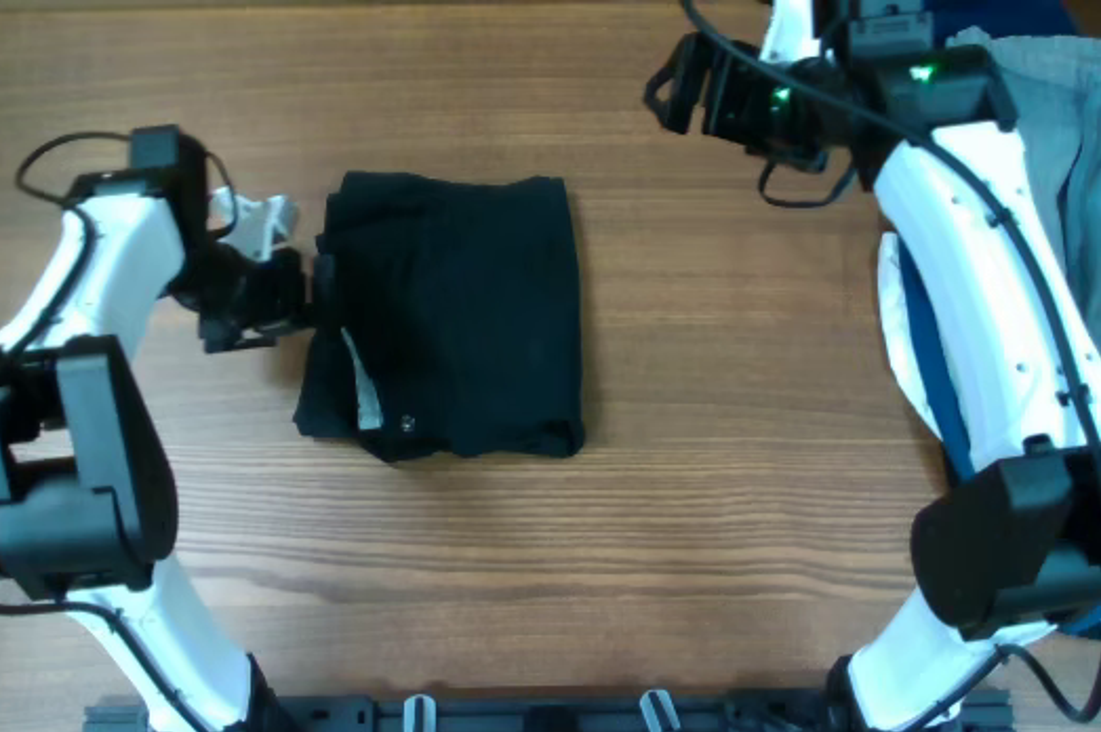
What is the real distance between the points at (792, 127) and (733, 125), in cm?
4.9
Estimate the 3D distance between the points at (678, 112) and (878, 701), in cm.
42.9
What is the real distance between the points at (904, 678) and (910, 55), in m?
0.379
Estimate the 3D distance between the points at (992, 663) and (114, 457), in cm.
50.2
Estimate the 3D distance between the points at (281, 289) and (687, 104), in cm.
36.1
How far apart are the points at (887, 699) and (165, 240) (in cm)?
56.9
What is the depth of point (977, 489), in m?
0.443
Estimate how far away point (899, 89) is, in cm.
50.8
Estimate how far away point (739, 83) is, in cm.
66.3
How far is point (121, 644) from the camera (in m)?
0.571
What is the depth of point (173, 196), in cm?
66.6
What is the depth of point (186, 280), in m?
0.733
